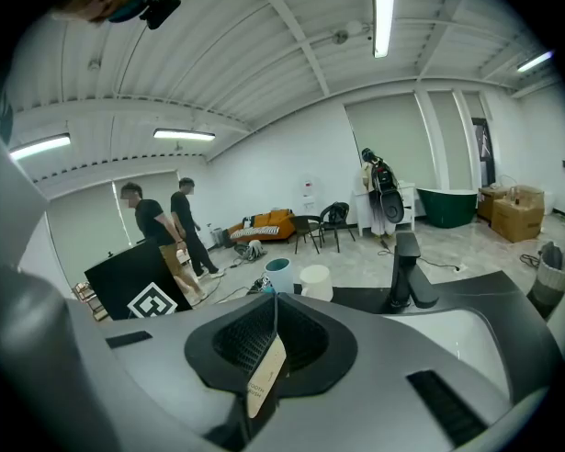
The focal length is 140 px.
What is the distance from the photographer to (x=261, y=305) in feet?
0.288

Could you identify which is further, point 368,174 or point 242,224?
point 242,224

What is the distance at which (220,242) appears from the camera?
3622 mm

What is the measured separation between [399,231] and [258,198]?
3.001 metres

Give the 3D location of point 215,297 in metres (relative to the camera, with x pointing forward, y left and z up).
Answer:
(1.682, 0.917, -0.984)

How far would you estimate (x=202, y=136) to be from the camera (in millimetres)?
2015

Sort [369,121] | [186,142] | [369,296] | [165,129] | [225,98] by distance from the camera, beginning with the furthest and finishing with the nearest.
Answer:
1. [186,142]
2. [369,121]
3. [225,98]
4. [165,129]
5. [369,296]

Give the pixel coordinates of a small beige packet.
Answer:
(263, 385)

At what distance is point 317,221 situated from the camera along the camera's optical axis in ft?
7.610

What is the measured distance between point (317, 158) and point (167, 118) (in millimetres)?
2642

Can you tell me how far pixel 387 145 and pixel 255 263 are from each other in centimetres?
320.4

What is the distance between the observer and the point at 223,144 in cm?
315.8

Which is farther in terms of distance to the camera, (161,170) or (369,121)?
(161,170)

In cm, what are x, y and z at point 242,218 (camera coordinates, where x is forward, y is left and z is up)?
(377.7, 112.8, 21.6)

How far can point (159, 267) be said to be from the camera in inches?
19.72

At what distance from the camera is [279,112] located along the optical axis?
7.627 feet

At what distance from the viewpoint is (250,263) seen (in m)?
2.419

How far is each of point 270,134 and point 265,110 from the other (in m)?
0.524
